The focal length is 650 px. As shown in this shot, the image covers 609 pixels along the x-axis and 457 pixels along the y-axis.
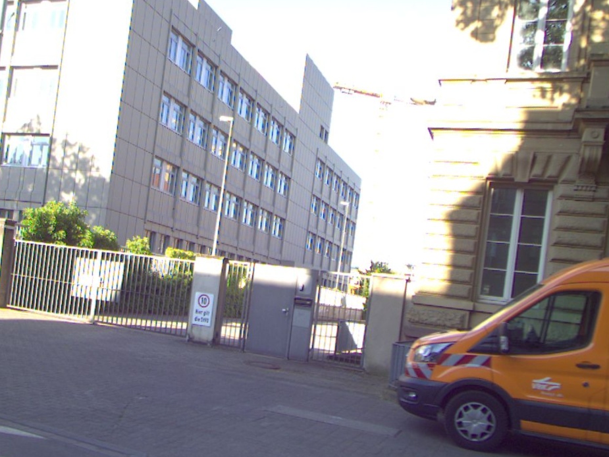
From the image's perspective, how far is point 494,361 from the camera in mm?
7910

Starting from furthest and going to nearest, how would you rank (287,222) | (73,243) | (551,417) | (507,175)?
(287,222) > (73,243) > (507,175) > (551,417)

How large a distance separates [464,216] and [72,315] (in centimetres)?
1191

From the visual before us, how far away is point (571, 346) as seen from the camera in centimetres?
765

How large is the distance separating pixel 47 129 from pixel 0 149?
4265 millimetres

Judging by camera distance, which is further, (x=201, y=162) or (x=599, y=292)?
(x=201, y=162)

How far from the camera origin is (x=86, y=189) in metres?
42.2

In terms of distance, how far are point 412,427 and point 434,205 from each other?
5978mm

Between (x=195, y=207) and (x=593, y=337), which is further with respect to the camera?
(x=195, y=207)

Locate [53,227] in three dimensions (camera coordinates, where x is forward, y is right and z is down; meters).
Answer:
(18.77, -7.51, -0.06)

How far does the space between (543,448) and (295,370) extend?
17.4 ft

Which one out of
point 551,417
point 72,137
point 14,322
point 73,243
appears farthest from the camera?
point 72,137

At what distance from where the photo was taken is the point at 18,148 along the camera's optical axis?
46609 millimetres

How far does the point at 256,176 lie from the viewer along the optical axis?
2637 inches

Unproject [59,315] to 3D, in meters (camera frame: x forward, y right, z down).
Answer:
(16.71, -6.61, 2.22)

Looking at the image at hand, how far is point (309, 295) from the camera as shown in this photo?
14.6 metres

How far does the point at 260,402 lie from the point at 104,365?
2966 millimetres

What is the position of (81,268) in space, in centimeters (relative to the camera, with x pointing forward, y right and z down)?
(1669, -594, 101)

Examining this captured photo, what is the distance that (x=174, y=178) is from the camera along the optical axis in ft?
166

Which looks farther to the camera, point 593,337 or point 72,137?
point 72,137

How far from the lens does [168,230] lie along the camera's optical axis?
1959 inches

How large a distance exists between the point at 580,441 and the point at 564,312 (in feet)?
4.56

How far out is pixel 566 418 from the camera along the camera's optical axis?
752 cm
